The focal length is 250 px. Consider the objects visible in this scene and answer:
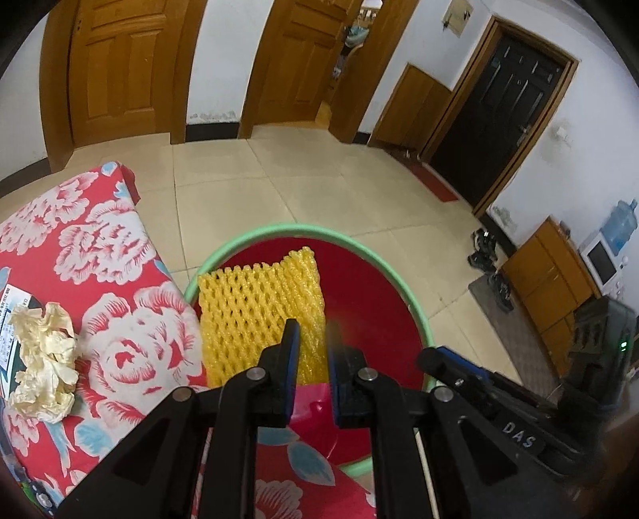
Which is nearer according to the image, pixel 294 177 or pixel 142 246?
pixel 142 246

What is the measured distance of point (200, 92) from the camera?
1.03 metres

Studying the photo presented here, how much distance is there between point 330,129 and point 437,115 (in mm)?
1137

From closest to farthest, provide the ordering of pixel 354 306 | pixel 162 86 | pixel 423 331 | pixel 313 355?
pixel 313 355
pixel 423 331
pixel 354 306
pixel 162 86

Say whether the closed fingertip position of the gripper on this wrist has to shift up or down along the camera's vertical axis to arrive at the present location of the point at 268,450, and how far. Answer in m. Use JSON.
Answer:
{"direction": "down", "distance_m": 0.073}

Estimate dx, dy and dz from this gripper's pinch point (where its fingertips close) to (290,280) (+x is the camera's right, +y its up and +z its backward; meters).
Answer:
(-0.014, 0.026, -0.002)

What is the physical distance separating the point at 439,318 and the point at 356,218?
0.65m

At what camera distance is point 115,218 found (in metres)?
0.17

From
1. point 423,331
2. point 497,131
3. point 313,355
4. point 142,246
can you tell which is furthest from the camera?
point 497,131

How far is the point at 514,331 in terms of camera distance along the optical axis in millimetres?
1092

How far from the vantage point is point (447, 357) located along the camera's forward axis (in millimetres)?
142

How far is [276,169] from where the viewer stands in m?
1.31

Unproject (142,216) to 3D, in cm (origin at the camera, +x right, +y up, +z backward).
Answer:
(-73.3, 19.9, -83.1)

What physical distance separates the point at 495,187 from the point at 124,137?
116.23 inches

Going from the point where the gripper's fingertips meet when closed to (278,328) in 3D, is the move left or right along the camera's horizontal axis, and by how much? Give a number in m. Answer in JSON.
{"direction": "left", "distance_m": 0.019}

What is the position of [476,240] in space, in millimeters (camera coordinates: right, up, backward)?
(1157, 170, -1506)

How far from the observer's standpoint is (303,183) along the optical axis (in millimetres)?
1299

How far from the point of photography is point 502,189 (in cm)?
163.8

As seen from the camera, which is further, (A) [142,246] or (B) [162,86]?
(B) [162,86]

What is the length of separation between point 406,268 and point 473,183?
1.63 m

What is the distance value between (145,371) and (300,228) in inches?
7.86

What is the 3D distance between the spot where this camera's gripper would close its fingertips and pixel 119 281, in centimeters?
15.1

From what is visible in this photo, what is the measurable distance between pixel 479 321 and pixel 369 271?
3.768 ft

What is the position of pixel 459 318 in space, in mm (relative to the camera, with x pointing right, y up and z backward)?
(692, -266, -1025)

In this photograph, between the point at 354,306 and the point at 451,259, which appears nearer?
the point at 354,306

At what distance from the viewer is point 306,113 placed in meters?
1.91

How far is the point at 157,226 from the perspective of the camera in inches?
32.65
